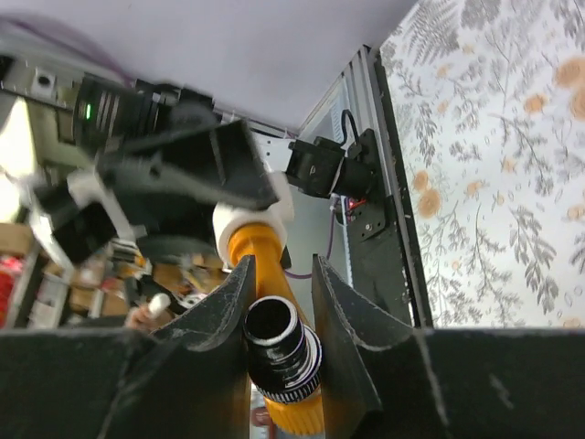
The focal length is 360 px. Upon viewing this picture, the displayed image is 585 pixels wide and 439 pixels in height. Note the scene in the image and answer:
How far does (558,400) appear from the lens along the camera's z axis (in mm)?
31

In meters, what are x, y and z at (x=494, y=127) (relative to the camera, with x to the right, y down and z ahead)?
(0.236, -0.108, 0.412)

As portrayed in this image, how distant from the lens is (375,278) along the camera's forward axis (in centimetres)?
54.1

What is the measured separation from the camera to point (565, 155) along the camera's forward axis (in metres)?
0.336

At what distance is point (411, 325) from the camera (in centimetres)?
46.2

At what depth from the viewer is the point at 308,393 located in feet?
0.345

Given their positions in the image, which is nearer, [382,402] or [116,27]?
[382,402]

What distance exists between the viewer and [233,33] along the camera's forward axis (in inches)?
27.47

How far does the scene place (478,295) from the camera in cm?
38.8

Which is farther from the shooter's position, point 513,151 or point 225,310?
point 513,151

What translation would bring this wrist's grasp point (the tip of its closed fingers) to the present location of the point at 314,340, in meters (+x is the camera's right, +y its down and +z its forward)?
(0.009, 0.019, -0.040)

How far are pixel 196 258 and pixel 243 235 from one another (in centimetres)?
8.7

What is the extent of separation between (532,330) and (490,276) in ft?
1.300

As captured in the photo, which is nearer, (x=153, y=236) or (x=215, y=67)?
(x=153, y=236)

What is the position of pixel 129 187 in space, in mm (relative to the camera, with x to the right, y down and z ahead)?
(-102, -21, 225)

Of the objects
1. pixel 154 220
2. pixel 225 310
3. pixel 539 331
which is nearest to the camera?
pixel 539 331

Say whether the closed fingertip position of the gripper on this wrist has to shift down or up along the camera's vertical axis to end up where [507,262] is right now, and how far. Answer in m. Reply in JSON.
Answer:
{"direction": "down", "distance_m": 0.026}

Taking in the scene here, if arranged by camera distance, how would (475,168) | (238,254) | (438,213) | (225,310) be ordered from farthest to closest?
(438,213) → (475,168) → (238,254) → (225,310)

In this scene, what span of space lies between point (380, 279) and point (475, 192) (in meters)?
0.184

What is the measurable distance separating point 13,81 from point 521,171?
0.869 m

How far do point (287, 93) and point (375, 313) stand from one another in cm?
81.2

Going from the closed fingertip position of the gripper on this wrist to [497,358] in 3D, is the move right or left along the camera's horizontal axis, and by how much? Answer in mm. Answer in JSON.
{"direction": "right", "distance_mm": 21}

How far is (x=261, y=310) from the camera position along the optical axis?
0.356ft

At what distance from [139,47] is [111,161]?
2.028 ft

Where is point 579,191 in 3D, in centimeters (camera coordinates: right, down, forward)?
(26.0, -2.6, 32.0)

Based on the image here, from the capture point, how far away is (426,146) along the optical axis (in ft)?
1.661

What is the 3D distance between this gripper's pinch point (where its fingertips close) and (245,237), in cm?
3.8
